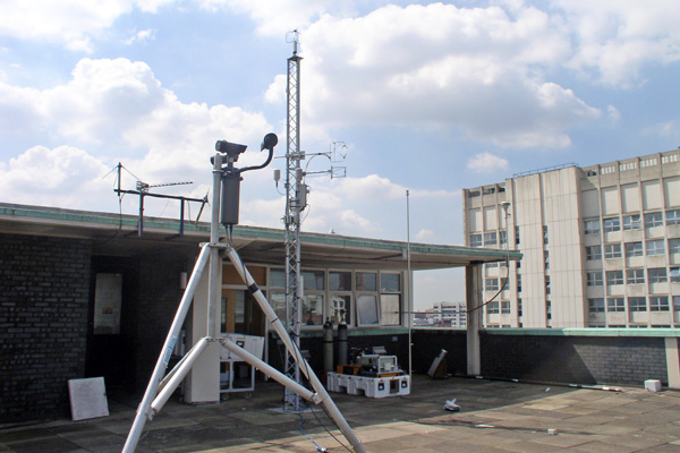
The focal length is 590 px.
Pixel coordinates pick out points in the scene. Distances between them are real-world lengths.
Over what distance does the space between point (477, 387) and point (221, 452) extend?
7.98m

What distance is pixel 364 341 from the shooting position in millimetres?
16641

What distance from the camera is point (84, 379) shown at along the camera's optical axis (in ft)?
31.5

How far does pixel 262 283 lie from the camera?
49.5ft

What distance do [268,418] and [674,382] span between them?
28.1 feet

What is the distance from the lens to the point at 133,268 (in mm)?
13281

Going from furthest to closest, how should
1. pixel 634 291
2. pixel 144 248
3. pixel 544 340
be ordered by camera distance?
pixel 634 291 > pixel 544 340 > pixel 144 248

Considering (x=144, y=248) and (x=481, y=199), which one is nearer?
(x=144, y=248)

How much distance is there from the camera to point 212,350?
11047mm

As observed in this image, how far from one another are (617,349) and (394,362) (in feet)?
16.4

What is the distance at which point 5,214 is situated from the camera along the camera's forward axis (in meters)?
8.18

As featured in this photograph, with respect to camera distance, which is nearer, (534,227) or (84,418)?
(84,418)

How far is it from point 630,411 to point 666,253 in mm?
48822

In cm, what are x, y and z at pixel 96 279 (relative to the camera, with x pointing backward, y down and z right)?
(-1320, 118, -546)

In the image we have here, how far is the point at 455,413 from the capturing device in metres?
10.1

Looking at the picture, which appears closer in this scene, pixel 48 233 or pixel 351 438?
pixel 351 438

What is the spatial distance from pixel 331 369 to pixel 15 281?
7.25 metres

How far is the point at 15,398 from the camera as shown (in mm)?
8953

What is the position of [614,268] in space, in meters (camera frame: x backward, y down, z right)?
(-55.69, 4.03, 26.05)

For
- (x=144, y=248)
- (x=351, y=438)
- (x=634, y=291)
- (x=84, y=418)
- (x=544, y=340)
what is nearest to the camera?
(x=351, y=438)

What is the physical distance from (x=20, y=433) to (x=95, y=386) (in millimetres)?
1402

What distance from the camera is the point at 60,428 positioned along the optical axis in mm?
8711

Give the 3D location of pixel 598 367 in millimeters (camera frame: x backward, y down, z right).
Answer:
(-13430, 3225, 5919)
